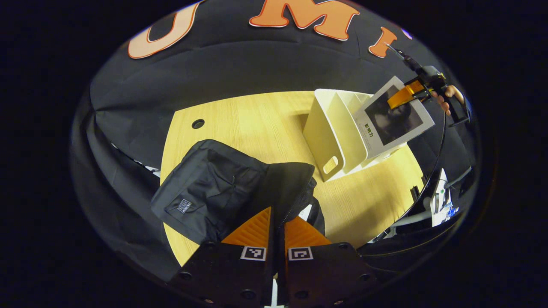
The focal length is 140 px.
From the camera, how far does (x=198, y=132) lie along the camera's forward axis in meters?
0.473

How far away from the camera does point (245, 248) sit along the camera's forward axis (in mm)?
65

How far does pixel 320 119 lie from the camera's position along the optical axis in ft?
1.134

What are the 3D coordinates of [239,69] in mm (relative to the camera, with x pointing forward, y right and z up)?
(398, -127, 369)

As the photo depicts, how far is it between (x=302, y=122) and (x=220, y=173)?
372 mm

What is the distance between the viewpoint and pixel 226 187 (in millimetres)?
315

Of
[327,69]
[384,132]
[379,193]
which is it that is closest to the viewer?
[384,132]

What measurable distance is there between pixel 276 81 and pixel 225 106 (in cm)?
25.5

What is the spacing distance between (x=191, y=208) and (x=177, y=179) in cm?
9.2

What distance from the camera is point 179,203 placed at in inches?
10.07

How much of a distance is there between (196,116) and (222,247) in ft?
2.004

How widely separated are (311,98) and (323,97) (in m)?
0.277

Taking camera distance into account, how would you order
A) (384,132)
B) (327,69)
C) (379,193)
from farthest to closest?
(327,69) → (379,193) → (384,132)

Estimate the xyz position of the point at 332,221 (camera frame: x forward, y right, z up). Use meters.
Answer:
(0.335, 0.173, -0.216)

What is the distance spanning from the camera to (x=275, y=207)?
0.135 m

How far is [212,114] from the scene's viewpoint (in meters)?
0.525

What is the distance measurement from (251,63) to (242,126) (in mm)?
278

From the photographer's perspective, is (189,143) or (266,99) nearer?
(189,143)

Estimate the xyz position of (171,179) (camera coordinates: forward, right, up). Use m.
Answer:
(0.271, -0.257, -0.065)

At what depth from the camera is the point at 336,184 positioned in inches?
15.61

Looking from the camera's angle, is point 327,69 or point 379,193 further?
point 327,69

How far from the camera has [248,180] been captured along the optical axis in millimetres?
346
